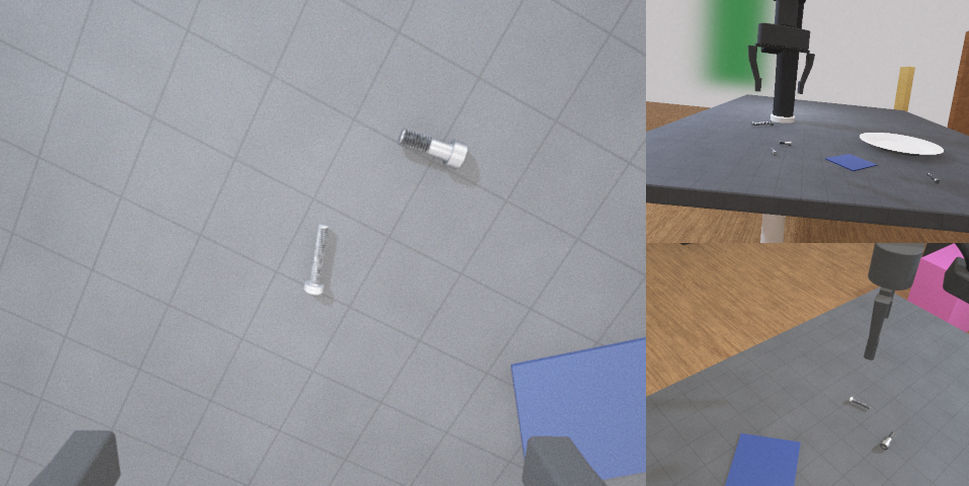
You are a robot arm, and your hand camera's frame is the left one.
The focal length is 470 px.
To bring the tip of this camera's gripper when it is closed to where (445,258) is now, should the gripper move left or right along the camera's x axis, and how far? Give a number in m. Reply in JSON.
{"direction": "right", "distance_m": 0.061}

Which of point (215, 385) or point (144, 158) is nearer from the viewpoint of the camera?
point (144, 158)

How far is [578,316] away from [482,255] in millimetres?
60

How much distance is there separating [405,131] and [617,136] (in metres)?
0.099

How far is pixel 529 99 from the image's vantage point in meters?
0.211

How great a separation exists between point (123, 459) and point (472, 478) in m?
0.196

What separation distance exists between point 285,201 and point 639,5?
0.575ft

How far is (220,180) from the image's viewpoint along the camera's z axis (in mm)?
221

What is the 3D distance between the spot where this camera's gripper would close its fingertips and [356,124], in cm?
15.2

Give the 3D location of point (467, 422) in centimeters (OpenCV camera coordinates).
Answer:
(7.8, 9.7, 25.5)

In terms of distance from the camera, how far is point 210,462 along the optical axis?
0.263 metres

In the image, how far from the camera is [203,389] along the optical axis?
0.823 feet

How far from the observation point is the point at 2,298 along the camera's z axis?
23.8cm

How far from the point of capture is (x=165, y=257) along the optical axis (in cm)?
23.1

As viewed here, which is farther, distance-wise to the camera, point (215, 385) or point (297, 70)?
point (215, 385)

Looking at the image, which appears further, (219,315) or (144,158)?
(219,315)

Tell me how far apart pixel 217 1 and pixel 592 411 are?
275 mm

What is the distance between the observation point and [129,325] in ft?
0.792

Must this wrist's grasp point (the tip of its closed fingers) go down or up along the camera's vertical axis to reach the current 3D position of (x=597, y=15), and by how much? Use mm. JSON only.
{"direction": "up", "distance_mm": 143}

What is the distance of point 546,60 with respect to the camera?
8.13 inches

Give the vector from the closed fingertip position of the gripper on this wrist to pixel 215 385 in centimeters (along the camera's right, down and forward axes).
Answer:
(-5.7, 3.0, 15.0)

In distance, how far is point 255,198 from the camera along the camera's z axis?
8.80 inches

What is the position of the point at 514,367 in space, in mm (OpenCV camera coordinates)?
(99, 64, 244)

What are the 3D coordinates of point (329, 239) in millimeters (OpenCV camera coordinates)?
(3, -2, 229)
